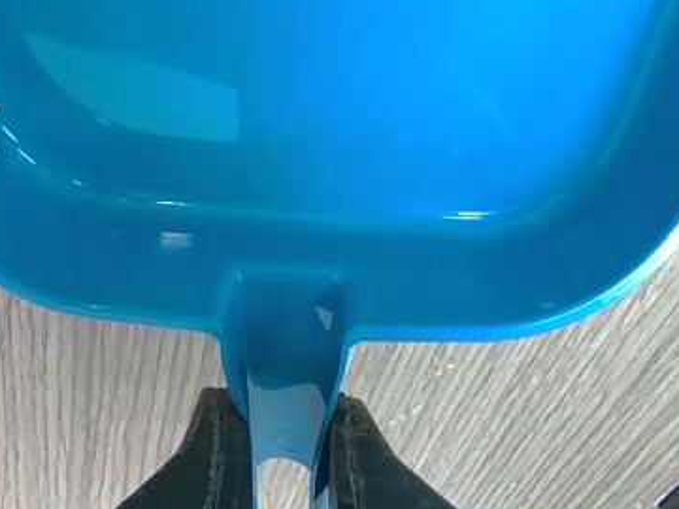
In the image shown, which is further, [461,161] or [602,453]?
[602,453]

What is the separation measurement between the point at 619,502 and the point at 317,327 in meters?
0.136

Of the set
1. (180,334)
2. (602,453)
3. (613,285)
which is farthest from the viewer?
(602,453)

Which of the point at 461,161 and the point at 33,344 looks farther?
the point at 33,344

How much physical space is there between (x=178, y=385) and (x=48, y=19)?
8.9cm

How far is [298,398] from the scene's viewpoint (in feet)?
0.418

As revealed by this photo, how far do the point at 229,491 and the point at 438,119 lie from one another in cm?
6.7

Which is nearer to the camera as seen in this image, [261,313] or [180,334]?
[261,313]

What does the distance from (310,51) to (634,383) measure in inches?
4.49

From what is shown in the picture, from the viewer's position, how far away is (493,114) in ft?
0.399

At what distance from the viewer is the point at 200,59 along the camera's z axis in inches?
4.66

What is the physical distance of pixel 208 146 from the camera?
125 mm

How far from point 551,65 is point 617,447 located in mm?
117

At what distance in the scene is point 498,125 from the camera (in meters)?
0.123

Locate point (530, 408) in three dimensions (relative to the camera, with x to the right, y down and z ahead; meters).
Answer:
(0.047, 0.038, 0.182)

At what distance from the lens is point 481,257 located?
0.125 meters

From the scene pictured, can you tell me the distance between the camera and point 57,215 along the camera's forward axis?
0.124 meters

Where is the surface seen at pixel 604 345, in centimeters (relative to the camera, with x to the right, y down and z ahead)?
(6.0, 2.1, 16.9)

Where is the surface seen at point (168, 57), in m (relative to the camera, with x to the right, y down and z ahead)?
(-0.027, -0.031, 0.118)

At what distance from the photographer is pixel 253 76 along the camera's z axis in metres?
0.120

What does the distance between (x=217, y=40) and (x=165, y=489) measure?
68 millimetres

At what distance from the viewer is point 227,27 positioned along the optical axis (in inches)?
4.57

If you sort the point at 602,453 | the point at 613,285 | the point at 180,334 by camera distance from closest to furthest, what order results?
the point at 613,285 < the point at 180,334 < the point at 602,453
